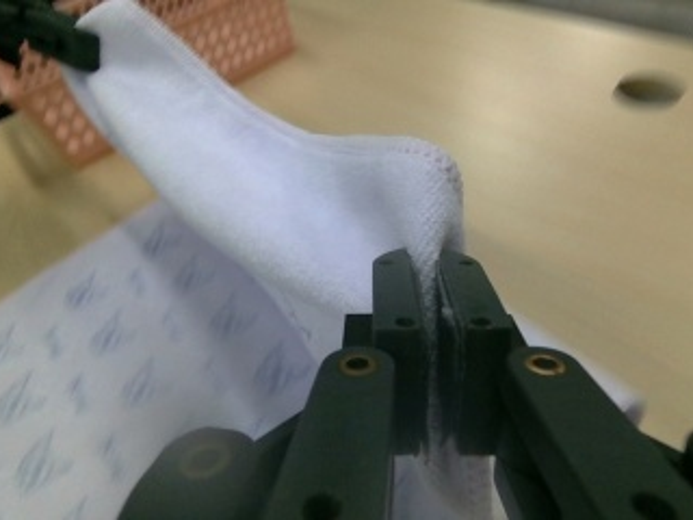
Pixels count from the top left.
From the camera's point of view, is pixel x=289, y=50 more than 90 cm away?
No.
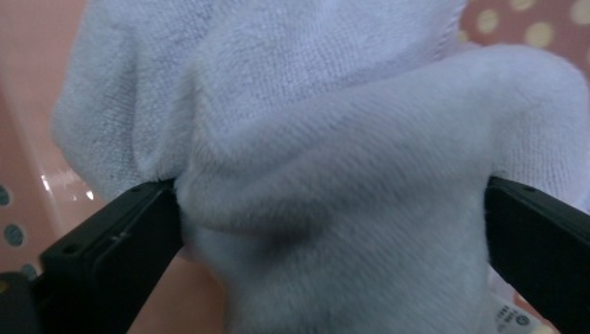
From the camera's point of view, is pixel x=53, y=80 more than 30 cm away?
No.
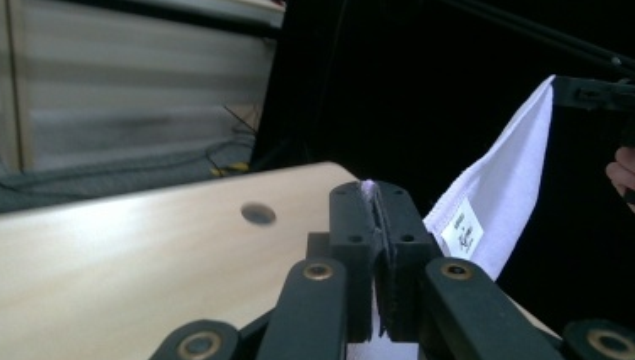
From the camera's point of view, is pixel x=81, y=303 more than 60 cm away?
No.
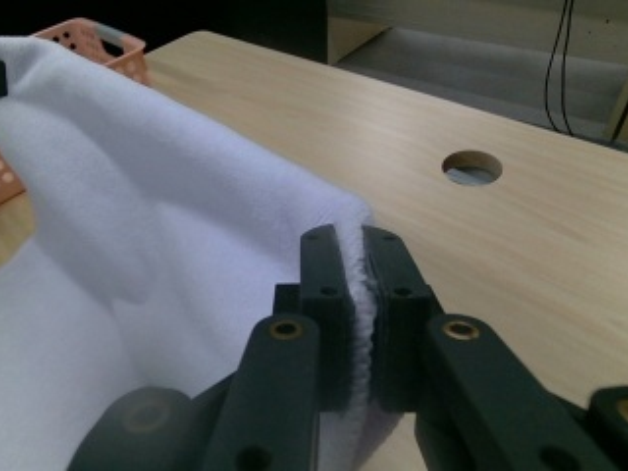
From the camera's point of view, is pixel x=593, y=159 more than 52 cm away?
No.
